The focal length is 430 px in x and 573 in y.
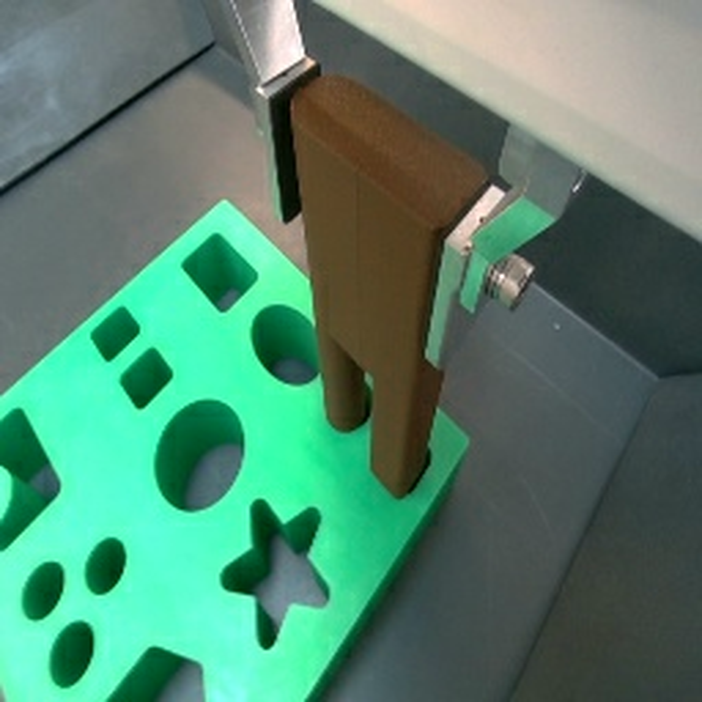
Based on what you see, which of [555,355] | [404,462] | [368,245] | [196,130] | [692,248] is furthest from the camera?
[196,130]

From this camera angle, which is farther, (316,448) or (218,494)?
(218,494)

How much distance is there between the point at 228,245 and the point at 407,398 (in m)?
0.20

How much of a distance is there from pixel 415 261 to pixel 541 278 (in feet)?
0.89

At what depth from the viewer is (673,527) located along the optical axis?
229 mm

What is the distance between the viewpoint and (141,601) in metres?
0.21

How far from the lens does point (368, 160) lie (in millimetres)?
119

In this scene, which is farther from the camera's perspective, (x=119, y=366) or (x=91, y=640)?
(x=119, y=366)

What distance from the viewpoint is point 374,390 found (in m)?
0.18

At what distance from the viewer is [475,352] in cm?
32.9

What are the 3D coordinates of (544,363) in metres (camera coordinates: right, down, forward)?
(0.152, 0.007, 0.322)

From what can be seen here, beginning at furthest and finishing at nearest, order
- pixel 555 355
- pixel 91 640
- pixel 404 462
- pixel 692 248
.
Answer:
pixel 555 355, pixel 692 248, pixel 91 640, pixel 404 462

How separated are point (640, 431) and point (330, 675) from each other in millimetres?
233

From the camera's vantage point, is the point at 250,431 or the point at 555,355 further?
the point at 555,355

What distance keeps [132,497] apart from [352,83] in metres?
0.20

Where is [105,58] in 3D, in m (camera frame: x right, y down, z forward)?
(-0.261, -0.241, 0.465)

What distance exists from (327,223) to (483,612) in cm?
20.6

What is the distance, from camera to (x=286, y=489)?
0.777 ft

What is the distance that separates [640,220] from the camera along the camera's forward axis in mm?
279

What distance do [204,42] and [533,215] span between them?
0.54m

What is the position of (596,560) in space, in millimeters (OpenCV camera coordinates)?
(147, 91, 246)

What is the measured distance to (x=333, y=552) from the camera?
22.2cm

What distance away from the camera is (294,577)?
26.4cm
